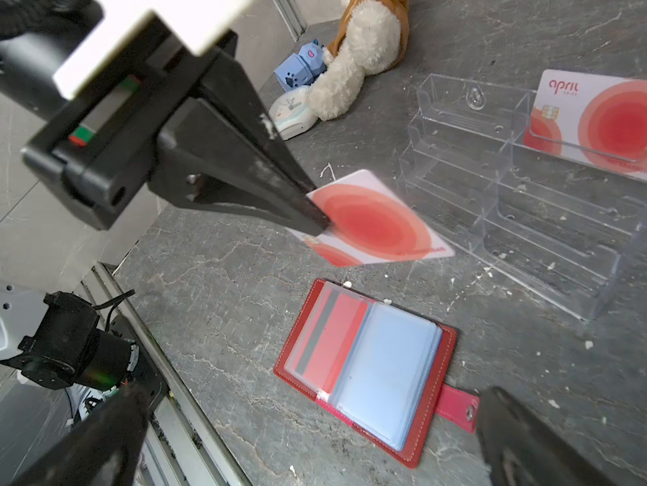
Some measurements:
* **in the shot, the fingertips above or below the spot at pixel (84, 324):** below
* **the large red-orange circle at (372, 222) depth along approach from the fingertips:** 6.8 cm
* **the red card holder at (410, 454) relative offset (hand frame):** 7.5 cm to the right, 18.4 cm down, 8.8 cm forward
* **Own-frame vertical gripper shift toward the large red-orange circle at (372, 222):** up
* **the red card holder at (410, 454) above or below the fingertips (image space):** below
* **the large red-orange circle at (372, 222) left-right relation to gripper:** right
